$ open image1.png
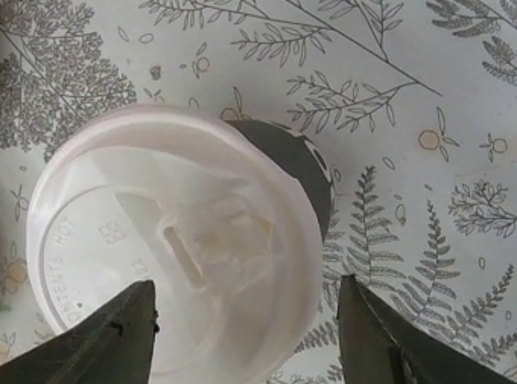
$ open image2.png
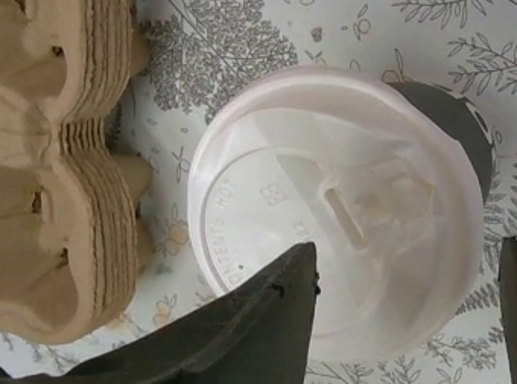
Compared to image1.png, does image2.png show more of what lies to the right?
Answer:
No
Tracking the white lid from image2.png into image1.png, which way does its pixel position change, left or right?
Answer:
Left
